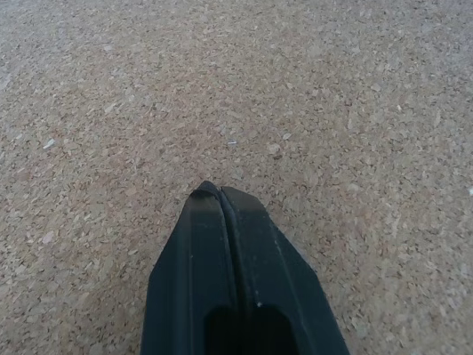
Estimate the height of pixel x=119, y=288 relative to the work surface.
~0 cm
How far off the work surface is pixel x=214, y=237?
~3 cm
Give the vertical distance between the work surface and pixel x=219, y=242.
~3 cm
